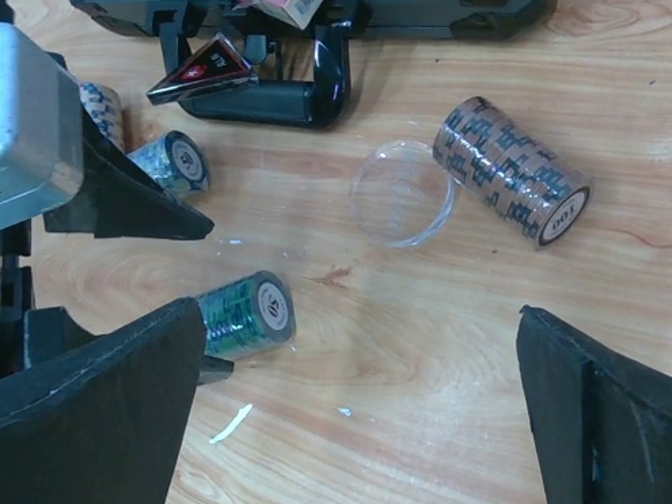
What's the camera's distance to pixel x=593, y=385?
9.1 centimetres

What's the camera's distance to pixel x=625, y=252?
25.2 centimetres

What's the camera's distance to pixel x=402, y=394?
28.7 centimetres

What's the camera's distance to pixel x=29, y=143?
13.7 centimetres

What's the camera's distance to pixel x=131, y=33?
43.4 centimetres

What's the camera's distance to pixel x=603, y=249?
25.7 centimetres

